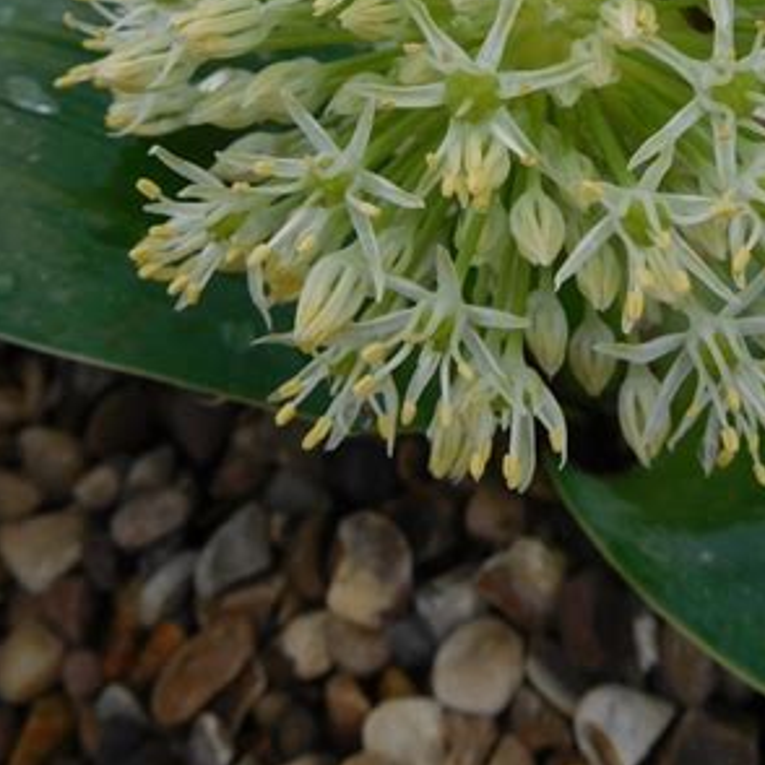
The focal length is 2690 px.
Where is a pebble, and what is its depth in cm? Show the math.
Location: (430, 740)
Opposite edges: (368, 719), (485, 761)
Size in the image = sqrt((485 - 368)^2 + (761 - 719)^2) = 124 px
Actual size ≈ 1.5 cm
Distance = focal length * actual size / size in the image = 2690 * 1.5 / 124 = 32.5 cm
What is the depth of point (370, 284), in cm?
27.9
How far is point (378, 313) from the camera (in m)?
0.28
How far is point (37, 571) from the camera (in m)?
0.34
